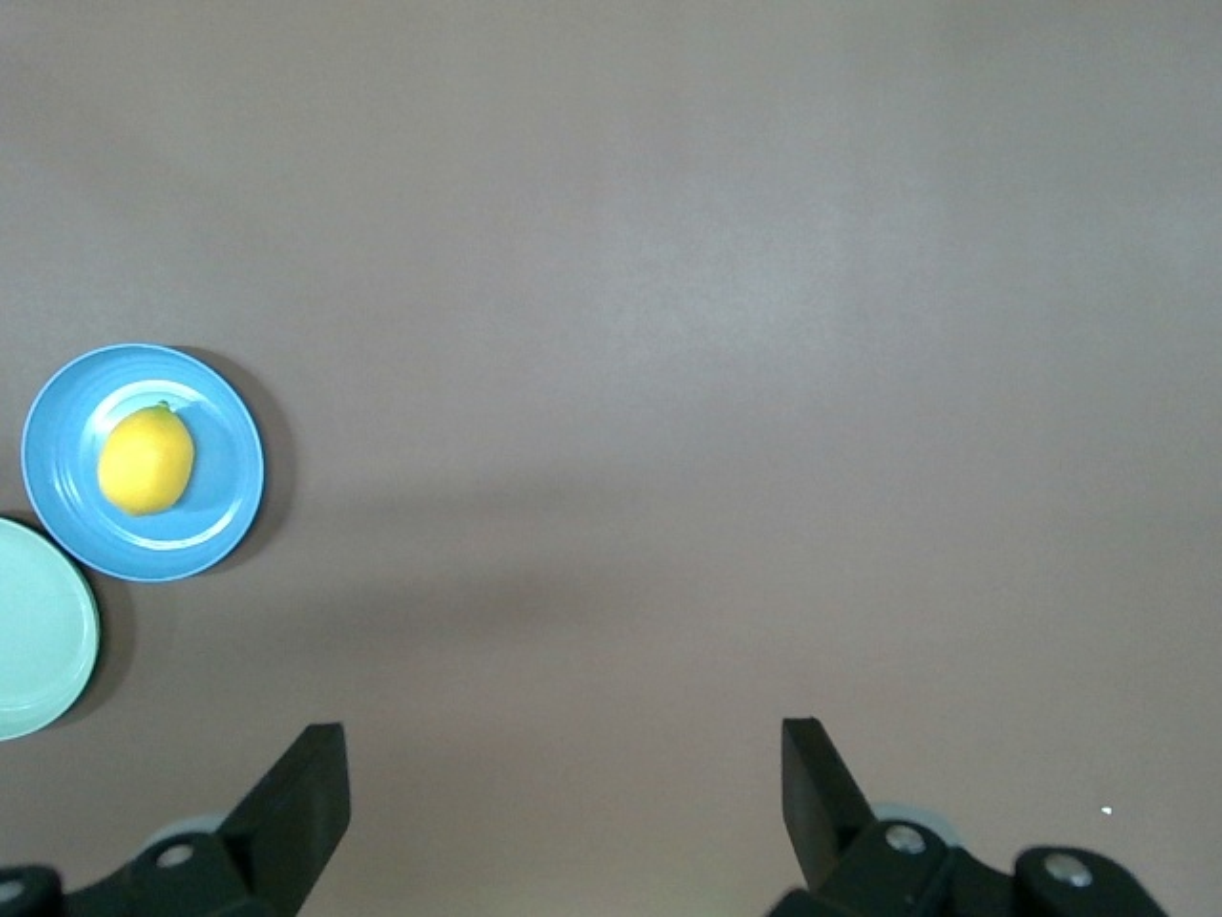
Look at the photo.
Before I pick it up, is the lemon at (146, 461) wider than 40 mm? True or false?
true
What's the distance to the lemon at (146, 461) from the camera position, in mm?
563
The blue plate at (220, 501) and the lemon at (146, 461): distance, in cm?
7.2
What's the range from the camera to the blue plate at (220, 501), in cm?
62.1
